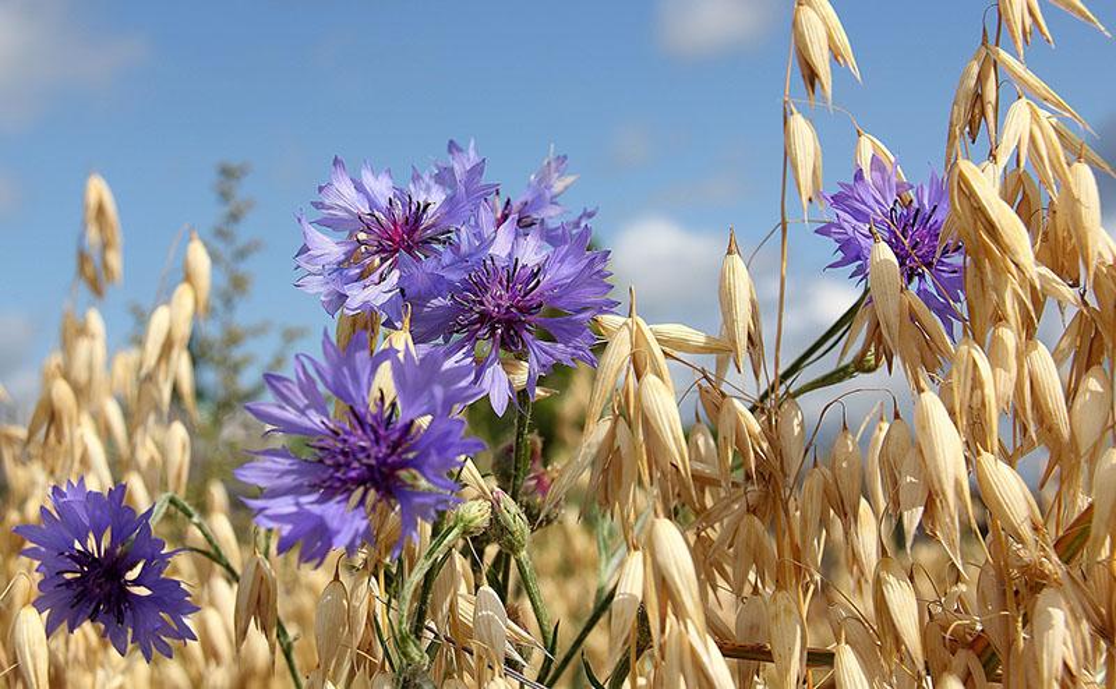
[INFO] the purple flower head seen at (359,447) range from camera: 25.7 cm
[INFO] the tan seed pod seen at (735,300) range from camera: 29.5 cm
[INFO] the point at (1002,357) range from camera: 28.3 cm
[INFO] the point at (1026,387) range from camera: 28.4 cm
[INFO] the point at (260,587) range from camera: 31.4 cm
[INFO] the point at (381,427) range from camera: 25.8 cm
